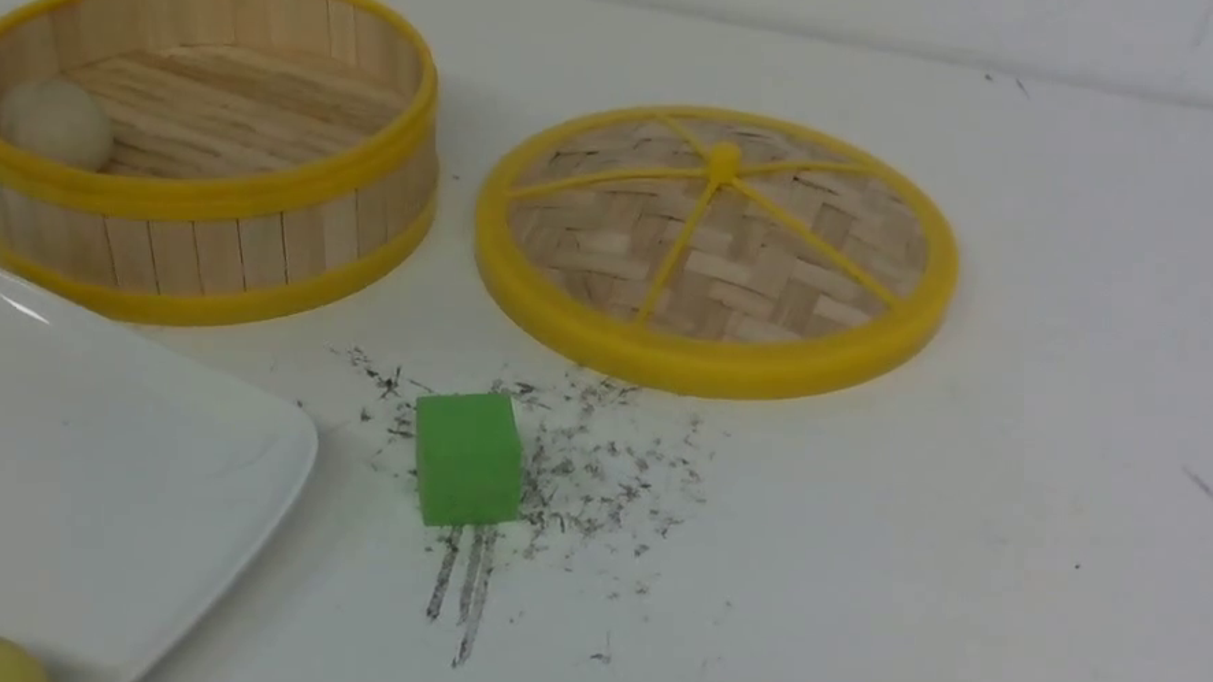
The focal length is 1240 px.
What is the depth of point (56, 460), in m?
0.47
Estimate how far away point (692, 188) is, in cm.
56.2
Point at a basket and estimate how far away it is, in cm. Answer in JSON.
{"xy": [252, 208], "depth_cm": 50.4}
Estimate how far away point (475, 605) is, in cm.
42.6
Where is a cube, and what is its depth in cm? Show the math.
Location: (466, 427)
Endpoints: (467, 394), (472, 523)
Apparent size = sqrt((472 - 467)^2 + (523 - 394)^2) = 129 px
Real size ≈ 4.7 cm
Distance from the camera = focal length * real size / apparent size = 1240 * 4.7 / 129 = 45.2 cm
